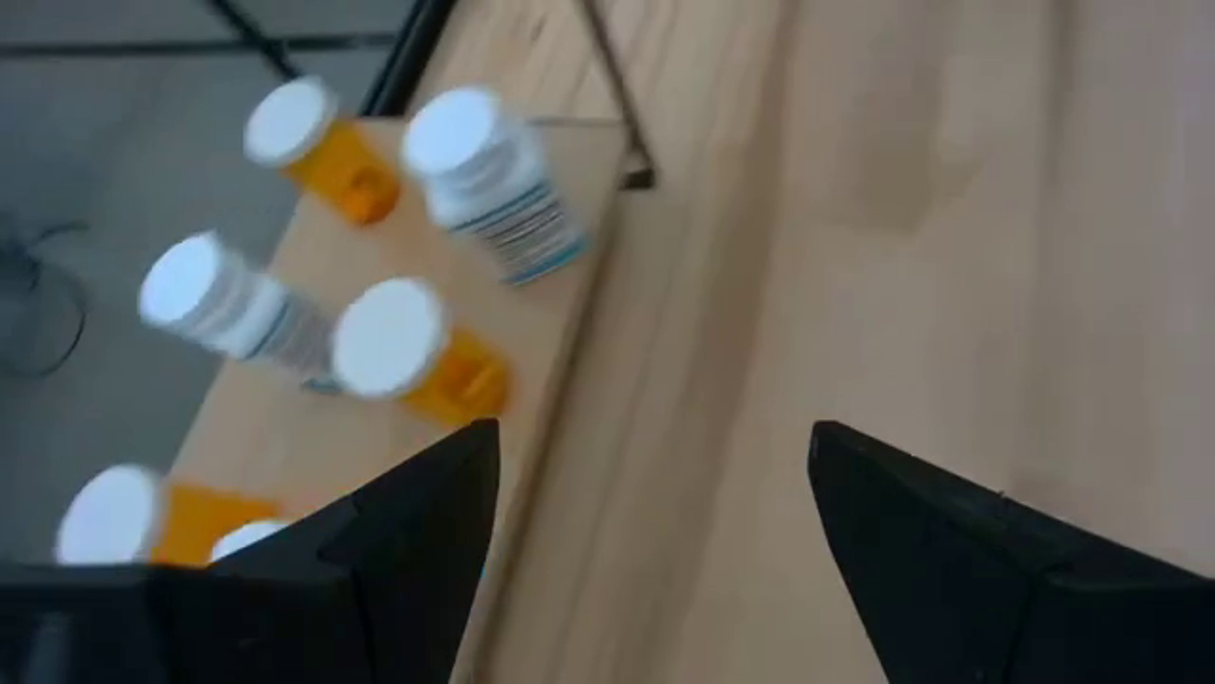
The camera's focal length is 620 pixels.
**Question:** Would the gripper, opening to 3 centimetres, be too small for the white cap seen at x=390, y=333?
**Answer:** Yes

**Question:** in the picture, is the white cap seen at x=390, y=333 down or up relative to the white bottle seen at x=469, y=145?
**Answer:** Down

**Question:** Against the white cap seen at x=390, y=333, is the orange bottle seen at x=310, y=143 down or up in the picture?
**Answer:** Up

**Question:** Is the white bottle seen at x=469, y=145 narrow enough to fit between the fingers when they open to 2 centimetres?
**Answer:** No

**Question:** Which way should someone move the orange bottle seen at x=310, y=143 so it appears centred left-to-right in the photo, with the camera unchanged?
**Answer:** Right

